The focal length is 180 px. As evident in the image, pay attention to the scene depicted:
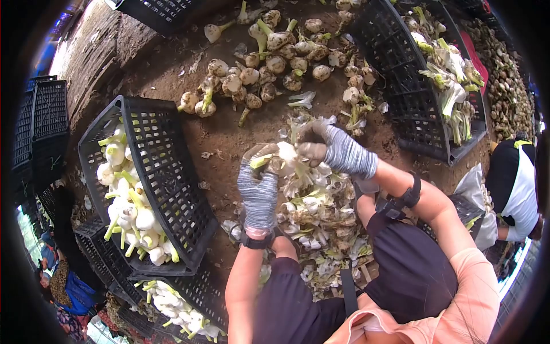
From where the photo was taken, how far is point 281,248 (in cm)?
47.8

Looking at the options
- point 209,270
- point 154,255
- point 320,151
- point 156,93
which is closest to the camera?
point 320,151

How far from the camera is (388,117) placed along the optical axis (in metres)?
0.459

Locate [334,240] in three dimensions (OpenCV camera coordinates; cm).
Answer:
(17.7, 21.6, 53.8)

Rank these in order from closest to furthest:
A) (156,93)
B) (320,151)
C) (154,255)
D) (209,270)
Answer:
1. (320,151)
2. (154,255)
3. (156,93)
4. (209,270)

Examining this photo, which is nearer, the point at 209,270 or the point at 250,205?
the point at 250,205

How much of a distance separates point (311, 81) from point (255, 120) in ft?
0.624

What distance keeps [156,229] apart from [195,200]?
0.163m

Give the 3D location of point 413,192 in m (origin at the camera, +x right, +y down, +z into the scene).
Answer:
(0.236, 0.031, 0.248)

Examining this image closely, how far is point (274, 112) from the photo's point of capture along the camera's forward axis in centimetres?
46.6

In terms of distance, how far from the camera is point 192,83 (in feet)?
1.412

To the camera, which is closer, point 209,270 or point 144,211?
point 144,211

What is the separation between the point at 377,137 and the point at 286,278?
18.62 inches

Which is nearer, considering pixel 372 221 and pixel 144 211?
pixel 144 211

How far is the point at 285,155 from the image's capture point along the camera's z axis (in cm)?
29.5

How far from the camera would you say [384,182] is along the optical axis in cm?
25.0

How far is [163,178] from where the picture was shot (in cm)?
35.6

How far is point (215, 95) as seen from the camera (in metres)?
0.444

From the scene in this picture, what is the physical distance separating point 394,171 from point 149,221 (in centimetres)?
47.4

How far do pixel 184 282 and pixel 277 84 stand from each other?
0.670 m

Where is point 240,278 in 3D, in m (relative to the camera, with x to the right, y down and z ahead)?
(-0.080, 0.205, 0.301)

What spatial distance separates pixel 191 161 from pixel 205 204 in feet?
0.459

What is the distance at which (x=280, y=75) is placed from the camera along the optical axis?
1.445 feet
